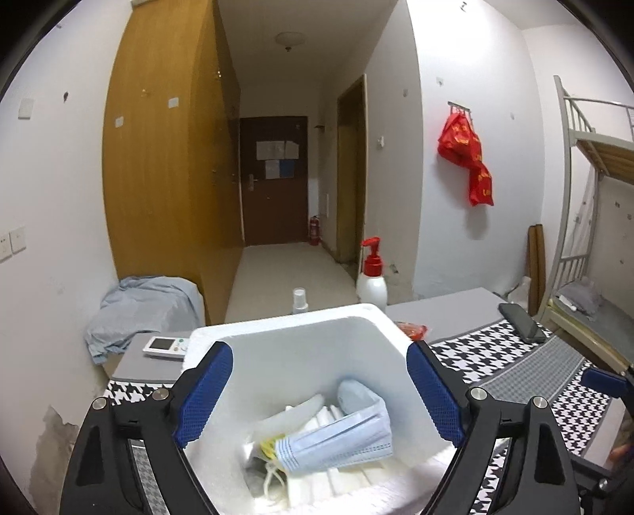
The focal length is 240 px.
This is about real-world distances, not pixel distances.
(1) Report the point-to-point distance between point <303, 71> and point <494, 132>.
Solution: 2.59 m
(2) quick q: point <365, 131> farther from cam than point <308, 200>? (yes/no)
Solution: no
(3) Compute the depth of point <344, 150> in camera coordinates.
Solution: 2.49 m
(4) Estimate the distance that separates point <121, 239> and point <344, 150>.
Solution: 2.35 m
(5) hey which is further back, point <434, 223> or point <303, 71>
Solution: point <303, 71>
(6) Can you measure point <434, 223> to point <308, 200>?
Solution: 2.70 m
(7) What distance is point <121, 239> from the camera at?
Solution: 1.07 m
